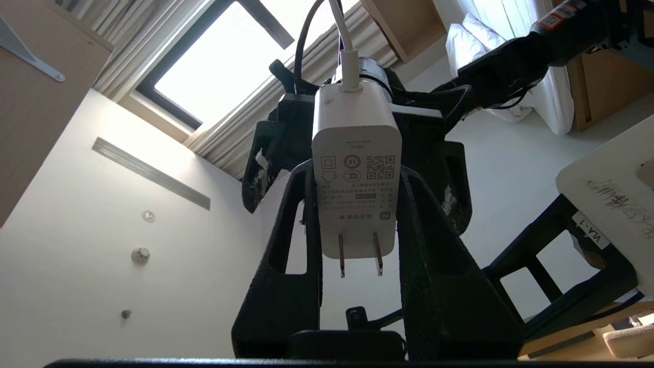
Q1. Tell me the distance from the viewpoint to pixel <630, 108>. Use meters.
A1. Approx. 1.677 meters.

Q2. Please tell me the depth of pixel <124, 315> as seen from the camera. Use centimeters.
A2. Approx. 153.5 centimeters.

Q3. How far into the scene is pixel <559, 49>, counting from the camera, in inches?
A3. Approx. 19.4 inches.

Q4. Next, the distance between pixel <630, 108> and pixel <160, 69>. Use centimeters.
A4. Approx. 285.4 centimeters.

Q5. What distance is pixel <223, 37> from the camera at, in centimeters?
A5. Approx. 225.7 centimeters.

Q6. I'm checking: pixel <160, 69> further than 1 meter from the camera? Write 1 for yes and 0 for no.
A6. 1

